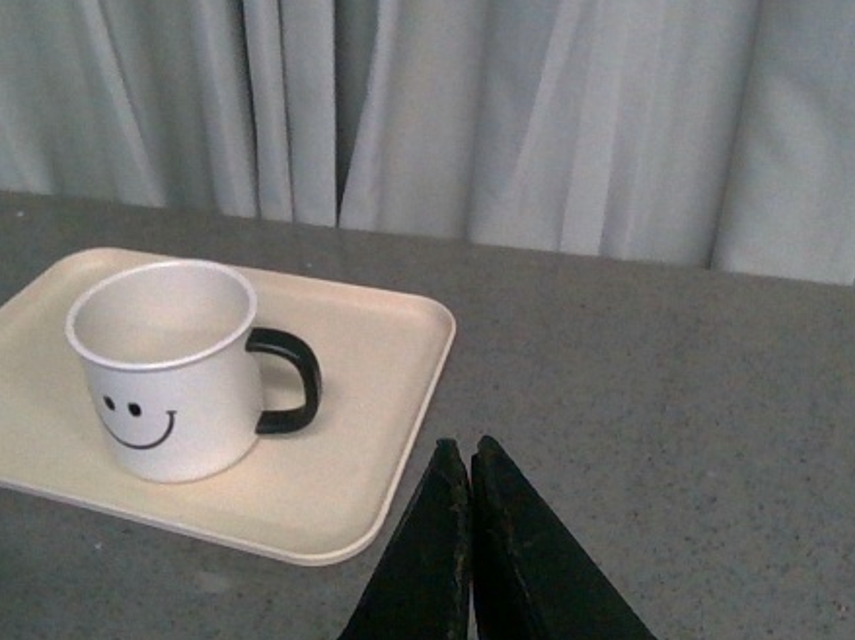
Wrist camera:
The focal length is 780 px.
The mug is roughly 95 mm across.
In this image, the depth of the mug is roughly 443 mm.
